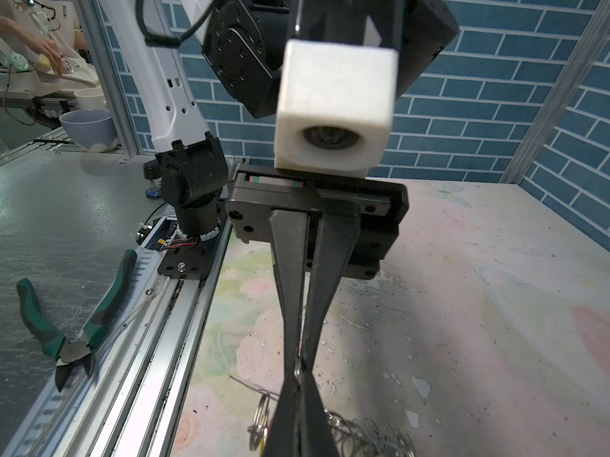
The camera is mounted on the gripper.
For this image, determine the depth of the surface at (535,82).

62.9 cm.

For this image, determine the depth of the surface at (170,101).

30.2 cm.

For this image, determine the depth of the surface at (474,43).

58.0 cm.

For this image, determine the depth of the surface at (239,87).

18.0 cm.

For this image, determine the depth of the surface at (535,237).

52.4 cm.

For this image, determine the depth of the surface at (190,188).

32.8 cm.

